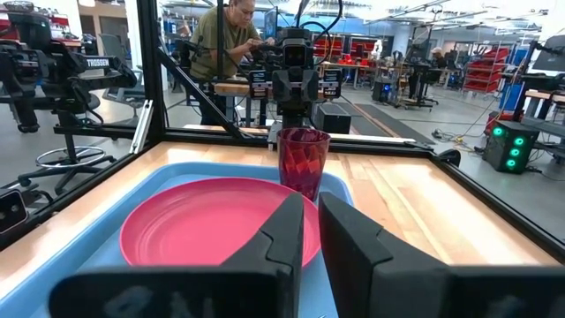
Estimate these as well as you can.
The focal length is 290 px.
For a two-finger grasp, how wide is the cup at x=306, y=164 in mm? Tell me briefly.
roughly 74 mm
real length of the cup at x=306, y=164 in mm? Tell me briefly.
Probably 107 mm.
